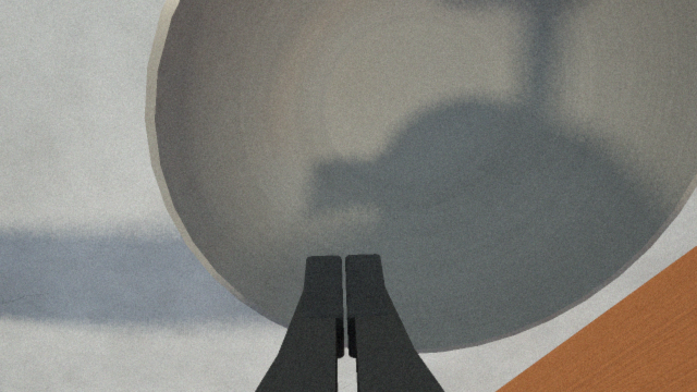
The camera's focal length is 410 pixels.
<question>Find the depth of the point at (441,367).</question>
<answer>I'd estimate 0.294 m.</answer>
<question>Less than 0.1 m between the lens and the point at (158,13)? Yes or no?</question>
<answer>No.</answer>
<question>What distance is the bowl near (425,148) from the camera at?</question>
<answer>The camera is 0.201 m from the bowl near (425,148).</answer>
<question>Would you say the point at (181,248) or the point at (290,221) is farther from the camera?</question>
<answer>The point at (181,248), by depth.</answer>
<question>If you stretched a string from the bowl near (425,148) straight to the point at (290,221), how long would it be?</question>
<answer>My estimate is 0.075 m.</answer>
